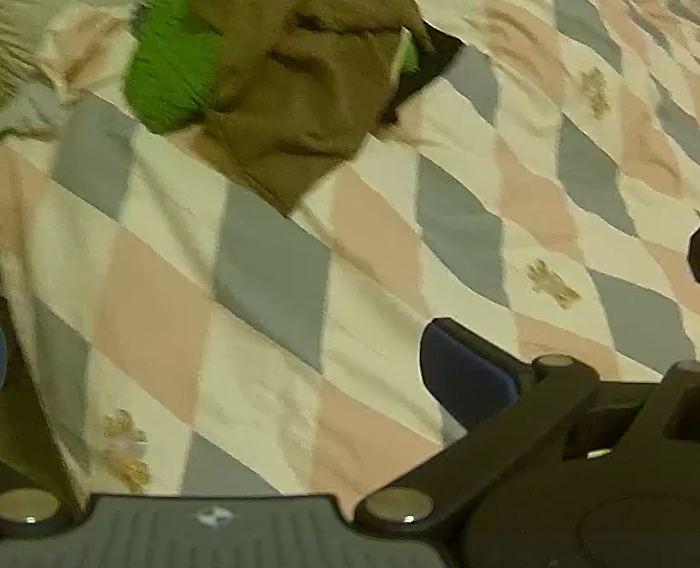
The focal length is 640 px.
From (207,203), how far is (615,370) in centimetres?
50.0

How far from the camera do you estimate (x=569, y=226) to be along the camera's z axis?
81.4cm

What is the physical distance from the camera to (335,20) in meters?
0.697

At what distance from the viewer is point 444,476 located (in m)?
0.074

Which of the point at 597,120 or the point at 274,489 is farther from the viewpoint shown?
the point at 597,120

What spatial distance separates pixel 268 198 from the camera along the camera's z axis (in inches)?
26.65

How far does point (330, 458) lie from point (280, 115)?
0.369m

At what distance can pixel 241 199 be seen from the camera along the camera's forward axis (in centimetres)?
67.7

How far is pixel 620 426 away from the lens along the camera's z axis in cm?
9.2

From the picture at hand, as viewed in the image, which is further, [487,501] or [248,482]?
[248,482]

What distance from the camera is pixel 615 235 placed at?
0.821 metres

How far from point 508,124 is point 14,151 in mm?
684

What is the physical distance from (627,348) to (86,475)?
61.6 centimetres

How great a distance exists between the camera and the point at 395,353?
642 millimetres

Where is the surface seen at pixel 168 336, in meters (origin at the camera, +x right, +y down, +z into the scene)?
(-0.179, 0.055, 0.617)

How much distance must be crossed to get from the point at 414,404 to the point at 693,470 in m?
0.554

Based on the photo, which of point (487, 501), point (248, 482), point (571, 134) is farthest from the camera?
point (571, 134)

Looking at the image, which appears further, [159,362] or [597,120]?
[597,120]

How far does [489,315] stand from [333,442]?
235mm

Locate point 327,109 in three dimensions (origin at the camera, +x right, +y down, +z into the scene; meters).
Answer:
(-0.023, -0.197, 0.700)

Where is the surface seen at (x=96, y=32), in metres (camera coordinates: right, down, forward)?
(-0.334, -0.334, 0.749)

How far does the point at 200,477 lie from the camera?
0.551 m

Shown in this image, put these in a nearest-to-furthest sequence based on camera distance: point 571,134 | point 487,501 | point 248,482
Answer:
point 487,501, point 248,482, point 571,134
